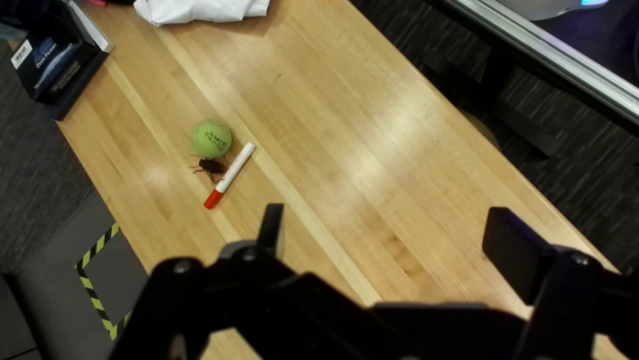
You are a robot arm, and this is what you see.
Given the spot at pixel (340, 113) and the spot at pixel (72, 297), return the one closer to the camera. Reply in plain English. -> The spot at pixel (340, 113) is closest.
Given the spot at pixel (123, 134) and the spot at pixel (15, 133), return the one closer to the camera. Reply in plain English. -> The spot at pixel (123, 134) is closest.
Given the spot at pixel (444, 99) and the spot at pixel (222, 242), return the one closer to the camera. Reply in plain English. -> The spot at pixel (444, 99) is closest.
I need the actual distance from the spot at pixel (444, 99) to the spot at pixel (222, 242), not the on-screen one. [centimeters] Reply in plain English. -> The distance is about 42.8 centimeters.
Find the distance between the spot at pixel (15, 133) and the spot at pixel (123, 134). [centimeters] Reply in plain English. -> ~216.9 centimeters
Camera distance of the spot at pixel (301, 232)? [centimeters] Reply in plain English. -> 58.8 centimeters or so.
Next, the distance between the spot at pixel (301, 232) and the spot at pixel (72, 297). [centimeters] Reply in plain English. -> ~208.1 centimeters
